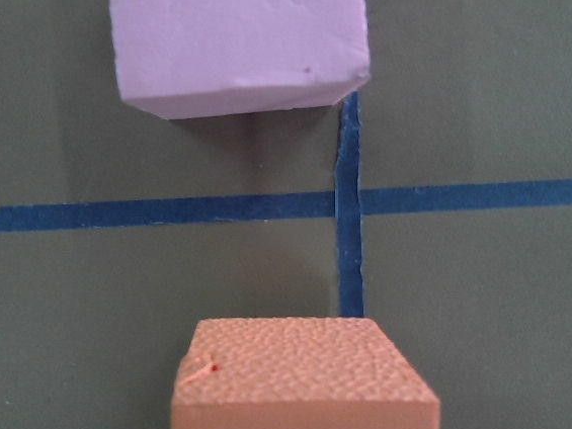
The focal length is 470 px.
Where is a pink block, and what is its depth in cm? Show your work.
Pixel: (223, 31)
Edge pixels: (114, 36), (364, 17)
Span in the image = sqrt((364 - 114)**2 + (36 - 17)**2) = 251 px
Physical span ~ 6.1 cm
Depth = focal length * physical span / span in the image = 470 * 6.1 / 251 = 11.4 cm
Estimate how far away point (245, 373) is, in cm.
11.2
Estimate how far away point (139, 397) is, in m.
0.18
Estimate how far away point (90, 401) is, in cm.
18.1
